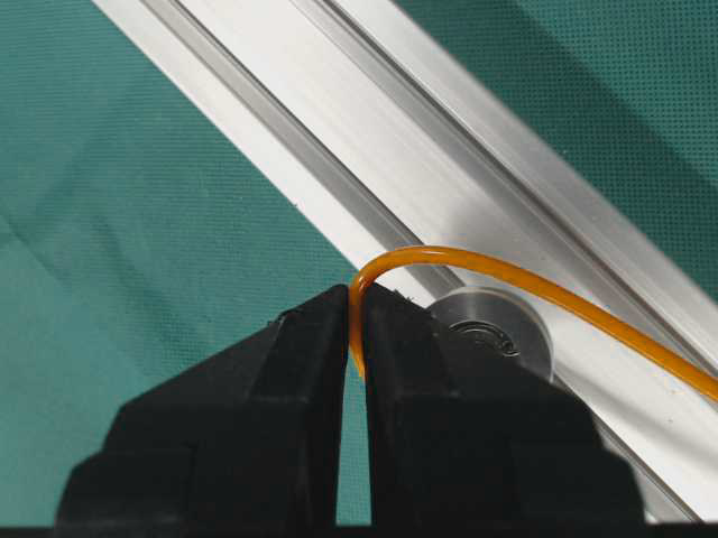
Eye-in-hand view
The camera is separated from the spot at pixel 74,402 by 0.276 m.
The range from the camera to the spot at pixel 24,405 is 0.283 m.
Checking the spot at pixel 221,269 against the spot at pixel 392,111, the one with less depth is the spot at pixel 392,111.
